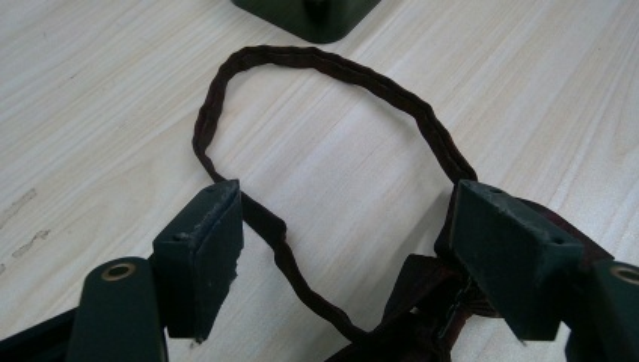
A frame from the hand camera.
In this picture, how far from the camera is the bow at (421, 300) (millimeters)? Answer: 101
In this picture, how far from the camera is the spot at (532, 193) (millimeters)? Answer: 150
In this picture, how far from the camera is the spot at (318, 141) (millimeters)? Answer: 170
In this picture, how far from the camera is the spot at (284, 187) (millimeters)? Answer: 160
In this picture, how far from the camera is the spot at (202, 165) (millimeters)? Answer: 163
In this picture, how far from the camera is the spot at (32, 42) (millimeters)? Answer: 219
How far away does the spot at (30, 109) sit from the point where this was shot (millimeters)? Answer: 193
Tell me how far into the scene the spot at (293, 97) sits, measured from the camera. Give it in millimeters. Answer: 183
